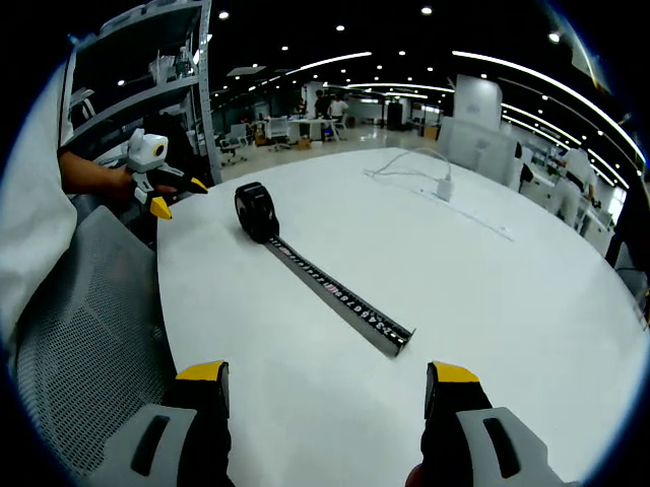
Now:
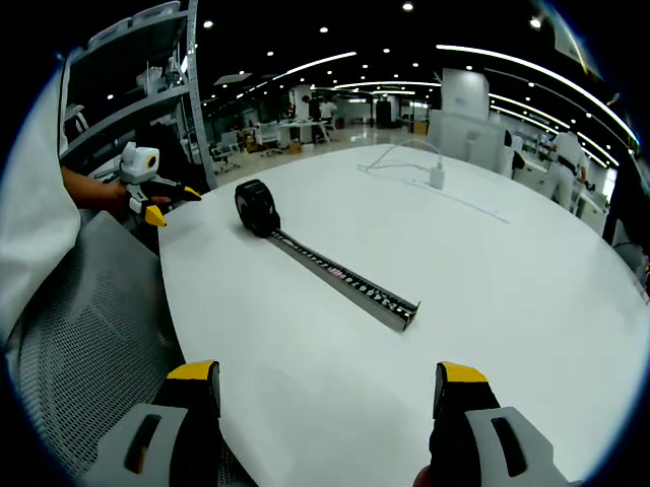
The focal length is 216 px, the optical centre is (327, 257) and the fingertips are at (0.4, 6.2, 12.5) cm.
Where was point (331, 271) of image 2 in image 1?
[327, 287]
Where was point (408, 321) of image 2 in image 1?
[401, 347]
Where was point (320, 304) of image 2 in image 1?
[313, 322]
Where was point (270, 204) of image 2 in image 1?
[270, 209]
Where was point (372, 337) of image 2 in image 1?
[363, 360]
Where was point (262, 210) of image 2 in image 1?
[261, 215]
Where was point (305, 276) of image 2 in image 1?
[300, 288]
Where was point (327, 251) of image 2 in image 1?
[324, 263]
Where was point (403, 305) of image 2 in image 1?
[397, 331]
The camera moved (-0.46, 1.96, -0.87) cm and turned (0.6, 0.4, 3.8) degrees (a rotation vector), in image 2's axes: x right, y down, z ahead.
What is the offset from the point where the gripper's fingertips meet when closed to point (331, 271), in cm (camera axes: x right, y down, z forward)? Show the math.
Same point in image 1: (327, 287)
Lens distortion: small
Without the rotation = (327, 287) rotated by (-0.6, -0.4, -3.8) degrees = (328, 289)
Disparity in y = 289 - 271 = 18 px
Pixels from centre = 289 - 257 = 32 px
Depth = (focal length * move down - pixels from centre * move ahead) / disparity = (216 * 1.96 - 32 * (-0.87)) / 18 = (423.36 - (-27.84)) / 18 = 451.2 / 18 = 25.1 cm
Right of the camera = (x - centre x) * depth / focal length = (331 - 327) * 25.1 / 216 = 0.5 cm
Down from the camera = (y - centre y) * depth / focal length = (271 - 257) * 25.1 / 216 = 1.6 cm
From the fingertips = (right, down, depth) - fingertips = (0.5, 1.6, 25.1) - (0.4, 6.2, 12.5) = (0.1, -4.6, 12.6) cm
Would the fingertips close on that exact spot? no
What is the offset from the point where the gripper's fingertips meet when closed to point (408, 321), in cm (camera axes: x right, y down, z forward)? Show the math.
Same point in image 1: (401, 347)
Lens distortion: too large to triangulate
Depth ≈ 18.2 cm
Right of the camera ≈ 7.5 cm
Down from the camera ≈ 5.8 cm
From the fingertips = (right, down, depth) - fingertips = (7.5, 5.8, 18.2) - (0.4, 6.2, 12.5) = (7.1, -0.4, 5.7) cm
Would the fingertips close on that exact spot? no
